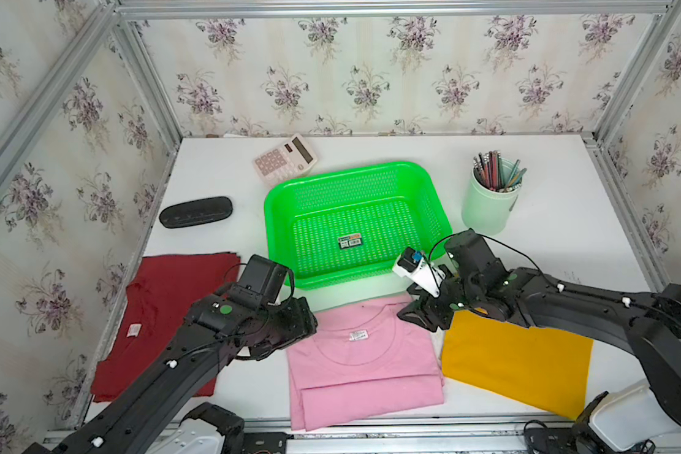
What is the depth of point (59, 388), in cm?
81.7
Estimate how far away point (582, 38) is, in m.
1.057
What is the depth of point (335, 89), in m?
1.168
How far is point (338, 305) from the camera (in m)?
0.918
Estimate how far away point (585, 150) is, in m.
1.216
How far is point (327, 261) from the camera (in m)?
0.990
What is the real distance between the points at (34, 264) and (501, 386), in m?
0.862
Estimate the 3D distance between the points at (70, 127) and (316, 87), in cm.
54.4
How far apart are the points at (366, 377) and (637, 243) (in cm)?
69.5
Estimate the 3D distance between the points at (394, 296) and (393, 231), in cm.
16.3
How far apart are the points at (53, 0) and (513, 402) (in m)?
1.101
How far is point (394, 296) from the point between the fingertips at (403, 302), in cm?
7.0
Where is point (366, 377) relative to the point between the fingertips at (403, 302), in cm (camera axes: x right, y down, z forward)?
-7.0, 12.5, -3.8
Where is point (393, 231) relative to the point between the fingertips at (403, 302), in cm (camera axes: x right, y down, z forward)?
-1.2, -11.5, 17.8
